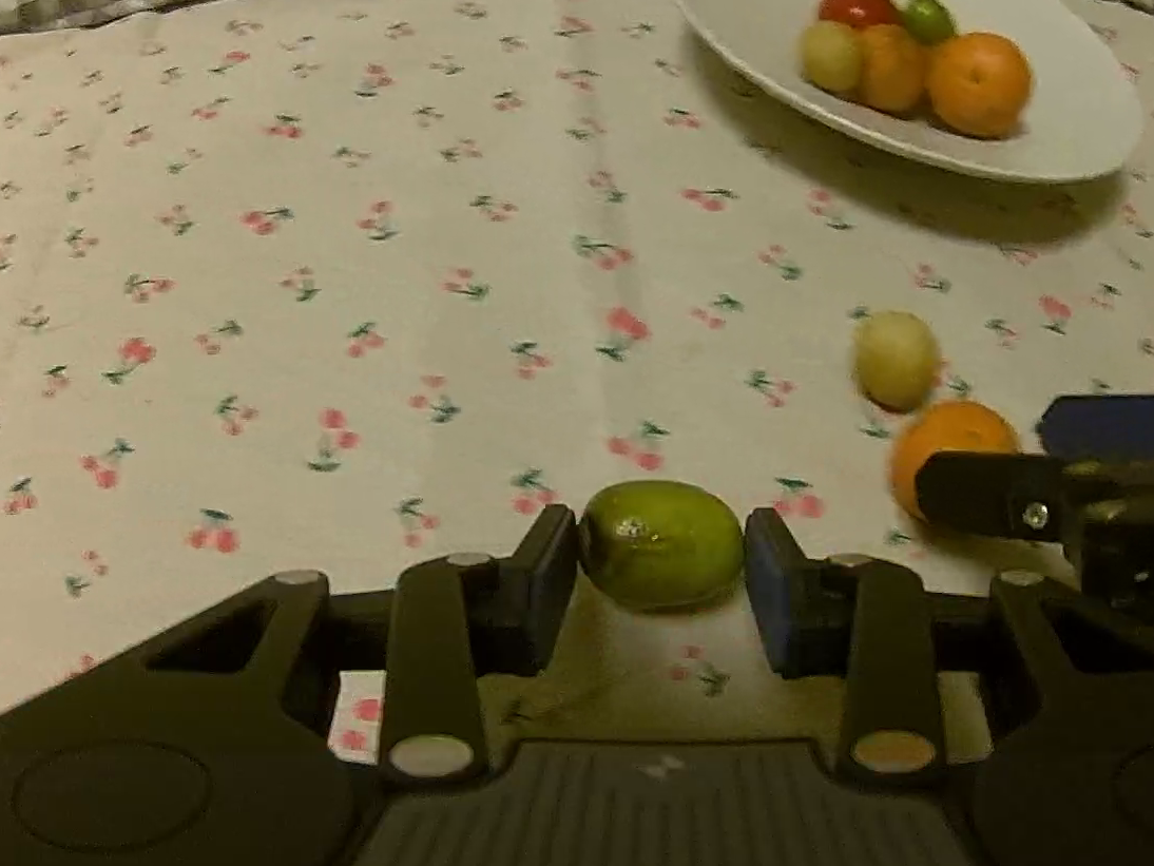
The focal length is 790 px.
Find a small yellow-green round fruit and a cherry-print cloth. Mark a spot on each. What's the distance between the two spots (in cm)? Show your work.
Small yellow-green round fruit: pixel (897, 361), depth ≈ 21.1 cm
Cherry-print cloth: pixel (206, 300), depth ≈ 21.2 cm
Difference in the image plane ≈ 20.6 cm
Depth difference = 21.2 − 21.1 = 0.1 cm
Total distance = √(difference in the image plane² + depth difference²) = √(20.6² + 0.1²) = 20.6 cm
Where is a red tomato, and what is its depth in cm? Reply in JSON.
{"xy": [857, 4], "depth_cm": 30.4}
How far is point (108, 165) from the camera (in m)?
0.240
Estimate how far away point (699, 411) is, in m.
0.212
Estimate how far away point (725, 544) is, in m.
0.151
